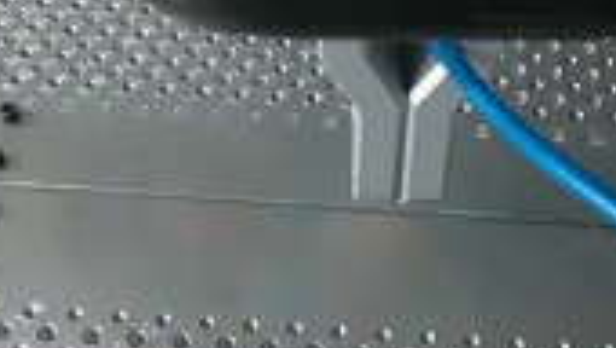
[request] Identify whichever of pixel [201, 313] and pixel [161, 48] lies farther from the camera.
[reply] pixel [161, 48]
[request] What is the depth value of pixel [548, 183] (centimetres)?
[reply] about 55.4 centimeters
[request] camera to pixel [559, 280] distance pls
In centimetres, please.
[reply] about 51.9 centimeters
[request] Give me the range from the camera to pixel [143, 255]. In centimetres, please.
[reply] about 52.4 centimeters
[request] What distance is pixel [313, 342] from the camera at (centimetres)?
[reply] about 49.7 centimeters
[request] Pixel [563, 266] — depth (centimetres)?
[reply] about 52.4 centimeters
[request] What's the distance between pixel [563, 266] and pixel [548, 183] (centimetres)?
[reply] about 4.9 centimeters
